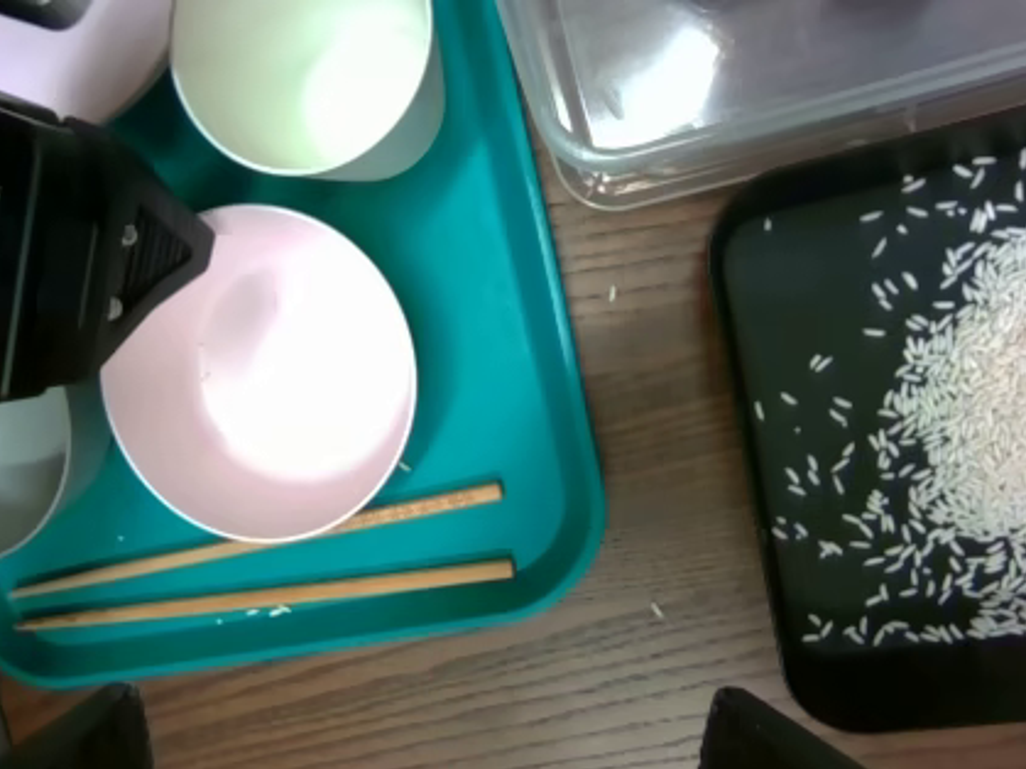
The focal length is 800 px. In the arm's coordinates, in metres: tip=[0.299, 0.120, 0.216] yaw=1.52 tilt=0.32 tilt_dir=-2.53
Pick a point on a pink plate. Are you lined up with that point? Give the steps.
Pink plate: pixel (263, 375)
Where the gripper would land: (540, 431)
Gap right in the image ≈ -0.111 m
Gap up in the image ≈ 0.019 m
Image right, in the arm's axes = (cos(yaw), sin(yaw)) = (cos(1.52), sin(1.52)) = (0.051, 0.999)
Image up, in the arm's axes = (-sin(yaw), cos(yaw)) = (-0.999, 0.051)
Move = gap right · image right + gap up · image up = -0.111 · (0.051, 0.999) + 0.019 · (-0.999, 0.051) = (-0.025, -0.110) m
Target = tip + move = (0.299, 0.120) + (-0.025, -0.110) = (0.274, 0.010) m
Distance to move = √((-0.025)² + (-0.110)²) = 0.113 m
Lined up (within 0.02 m)? 0.113 ≥ 0.02, so no
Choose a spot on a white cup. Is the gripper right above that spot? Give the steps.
White cup: pixel (307, 74)
Where the gripper would land: (540, 431)
Gap right in the image ≈ -0.067 m
Gap up in the image ≈ 0.116 m
Image right, in the arm's axes = (cos(yaw), sin(yaw)) = (cos(1.52), sin(1.52)) = (0.051, 0.999)
Image up, in the arm's axes = (-sin(yaw), cos(yaw)) = (-0.999, 0.051)
Move = gap right · image right + gap up · image up = -0.067 · (0.051, 0.999) + 0.116 · (-0.999, 0.051) = (-0.119, -0.061) m
Target = tip + move = (0.299, 0.120) + (-0.119, -0.061) = (0.180, 0.059) m
Distance to move = √((-0.119)² + (-0.061)²) = 0.134 m
Lined up (within 0.02 m)? 0.134 ≥ 0.02, so no
